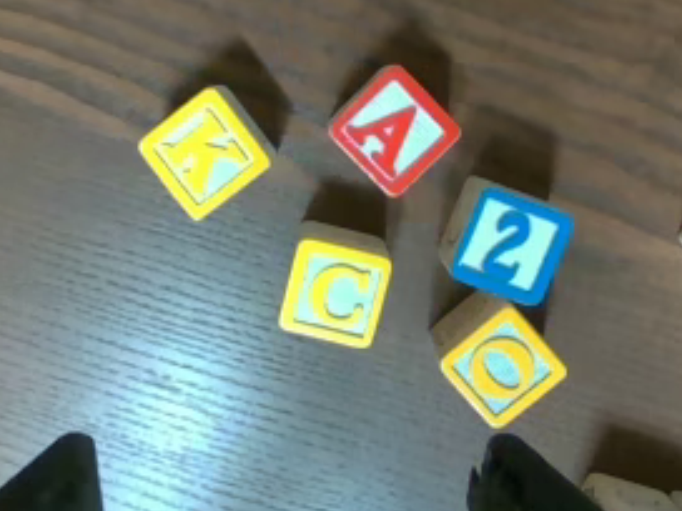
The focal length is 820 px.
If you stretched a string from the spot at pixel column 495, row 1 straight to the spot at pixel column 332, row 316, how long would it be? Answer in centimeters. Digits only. 11.5
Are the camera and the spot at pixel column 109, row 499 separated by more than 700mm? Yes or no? no
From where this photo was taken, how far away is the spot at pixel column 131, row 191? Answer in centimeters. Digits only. 27.5
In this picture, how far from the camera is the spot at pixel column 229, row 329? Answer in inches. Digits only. 11.3
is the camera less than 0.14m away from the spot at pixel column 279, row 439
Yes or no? no
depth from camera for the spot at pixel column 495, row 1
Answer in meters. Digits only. 0.264
